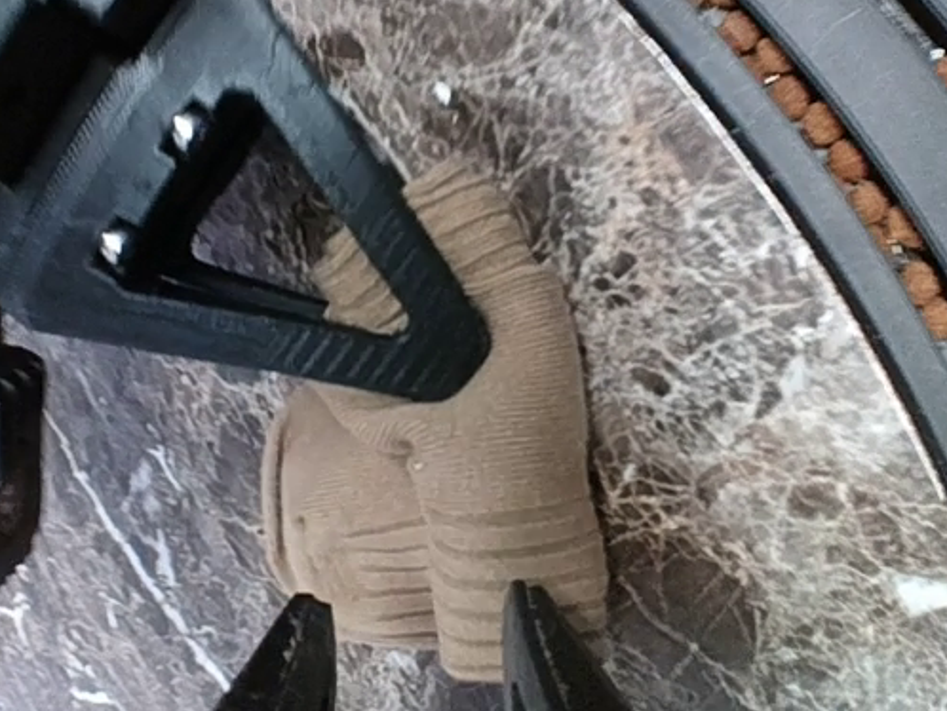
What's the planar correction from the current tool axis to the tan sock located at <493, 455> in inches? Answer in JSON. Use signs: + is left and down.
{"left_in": -0.5, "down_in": -0.5}

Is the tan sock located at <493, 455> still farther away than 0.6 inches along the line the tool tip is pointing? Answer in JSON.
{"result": true}

